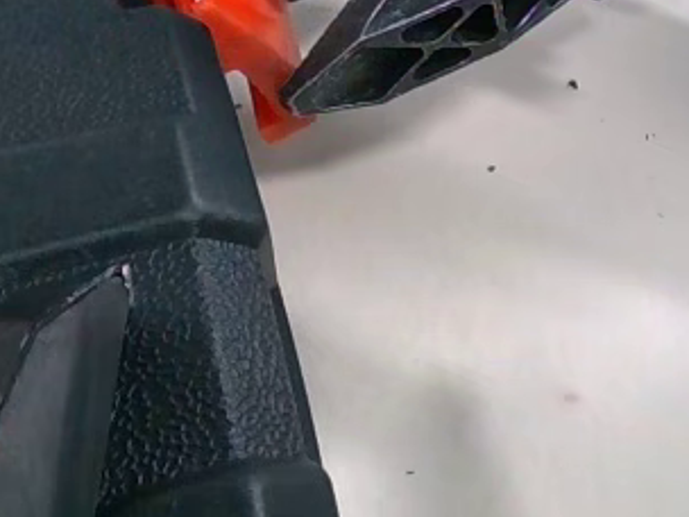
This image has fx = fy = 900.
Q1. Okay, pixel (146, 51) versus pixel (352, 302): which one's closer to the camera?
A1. The nearer one is pixel (146, 51).

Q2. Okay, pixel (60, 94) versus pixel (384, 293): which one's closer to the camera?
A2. The nearer one is pixel (60, 94).

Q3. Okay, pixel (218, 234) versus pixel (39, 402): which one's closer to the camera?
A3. The nearer one is pixel (39, 402).

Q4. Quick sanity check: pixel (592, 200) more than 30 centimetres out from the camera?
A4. No.

